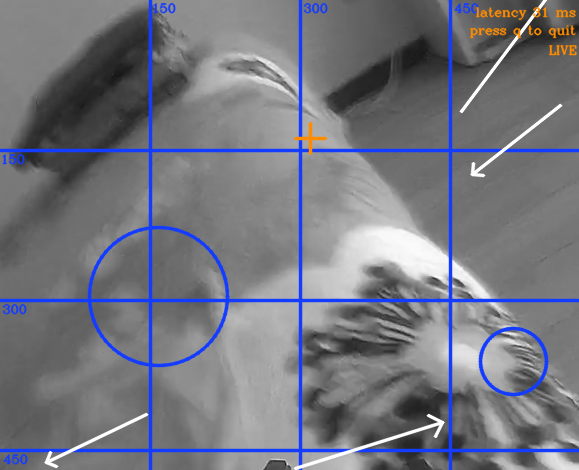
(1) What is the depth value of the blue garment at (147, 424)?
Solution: 25.9 centimeters
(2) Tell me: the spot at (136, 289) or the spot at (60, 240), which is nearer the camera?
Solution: The spot at (136, 289)
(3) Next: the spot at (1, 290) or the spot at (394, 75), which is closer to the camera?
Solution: The spot at (1, 290)
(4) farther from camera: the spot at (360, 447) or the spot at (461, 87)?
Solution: The spot at (461, 87)
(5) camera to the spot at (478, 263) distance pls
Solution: 98.0 centimeters
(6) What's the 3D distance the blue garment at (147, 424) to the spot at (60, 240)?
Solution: 42.1 centimeters
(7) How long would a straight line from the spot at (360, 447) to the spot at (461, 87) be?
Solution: 145.3 centimeters
